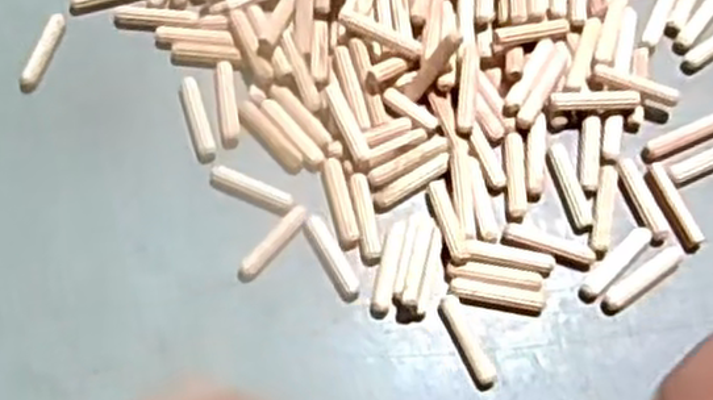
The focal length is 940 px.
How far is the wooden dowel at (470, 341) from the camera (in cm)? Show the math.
Endpoints: (445, 296), (491, 389)
Physical size ≈ 3.2 cm
Apparent size = √((491 - 445)² + (389 - 296)²) = 104 px
Depth = focal length × physical size / apparent size = 940 × 3.2 / 104 = 28.9 cm
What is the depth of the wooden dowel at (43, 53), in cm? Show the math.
Endpoints: (64, 12), (22, 94)
Physical size ≈ 3.2 cm
Apparent size = √((64 - 22)² + (94 - 12)²) = 92 px
Depth = focal length × physical size / apparent size = 940 × 3.2 / 92 = 32.7 cm
